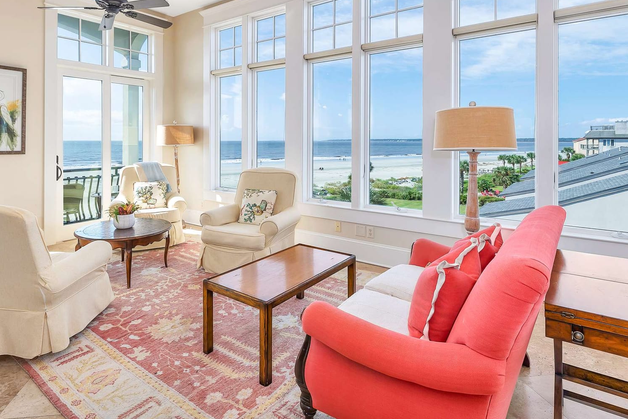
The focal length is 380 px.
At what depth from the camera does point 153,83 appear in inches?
208

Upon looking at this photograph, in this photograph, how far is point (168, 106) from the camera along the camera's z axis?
5519 millimetres

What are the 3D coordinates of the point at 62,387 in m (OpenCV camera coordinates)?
(-1.29, 0.91, 1.89)

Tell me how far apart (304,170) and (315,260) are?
1997mm

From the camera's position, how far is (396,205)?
4108 millimetres

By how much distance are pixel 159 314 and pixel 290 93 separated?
2.88 meters

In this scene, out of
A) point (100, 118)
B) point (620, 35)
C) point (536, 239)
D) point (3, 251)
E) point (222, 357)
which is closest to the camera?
point (536, 239)

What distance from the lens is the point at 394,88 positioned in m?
3.97

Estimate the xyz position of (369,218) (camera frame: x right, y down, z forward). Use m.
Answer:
(0.56, 0.08, 4.11)

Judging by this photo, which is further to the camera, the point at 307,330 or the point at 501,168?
the point at 501,168

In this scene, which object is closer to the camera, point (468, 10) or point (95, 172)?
point (468, 10)

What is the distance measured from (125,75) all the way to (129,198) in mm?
1826

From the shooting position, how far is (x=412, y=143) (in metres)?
3.92

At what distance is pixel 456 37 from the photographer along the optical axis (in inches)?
140

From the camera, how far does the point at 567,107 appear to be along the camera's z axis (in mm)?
3205

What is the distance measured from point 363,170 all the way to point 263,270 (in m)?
2.09

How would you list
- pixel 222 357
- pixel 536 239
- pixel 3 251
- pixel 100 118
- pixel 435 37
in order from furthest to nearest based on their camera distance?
pixel 100 118
pixel 435 37
pixel 222 357
pixel 3 251
pixel 536 239

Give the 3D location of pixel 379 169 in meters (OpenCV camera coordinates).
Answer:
(0.68, -0.43, 4.16)

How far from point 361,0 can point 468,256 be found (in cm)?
336

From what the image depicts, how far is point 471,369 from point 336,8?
13.2 feet

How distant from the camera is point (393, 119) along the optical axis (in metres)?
4.01

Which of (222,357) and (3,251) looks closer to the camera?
(3,251)

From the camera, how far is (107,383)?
6.39 feet
